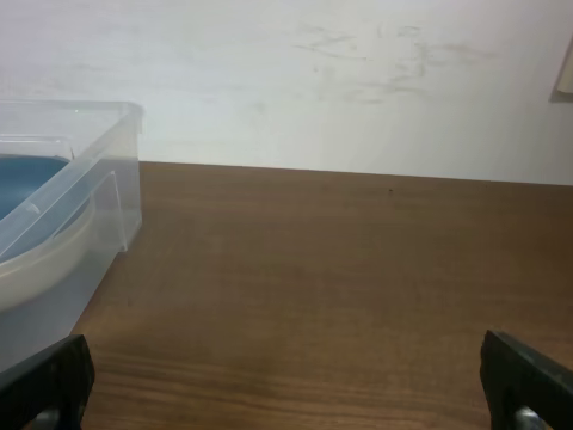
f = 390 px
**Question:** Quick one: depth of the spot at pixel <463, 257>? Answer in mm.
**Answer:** 429

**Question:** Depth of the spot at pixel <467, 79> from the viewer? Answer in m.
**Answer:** 0.540

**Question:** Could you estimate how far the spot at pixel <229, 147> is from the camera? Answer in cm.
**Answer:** 61.7

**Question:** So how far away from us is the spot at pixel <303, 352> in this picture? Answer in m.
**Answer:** 0.307

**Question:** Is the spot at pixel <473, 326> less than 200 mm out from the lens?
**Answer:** No

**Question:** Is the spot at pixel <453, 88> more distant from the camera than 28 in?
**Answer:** No

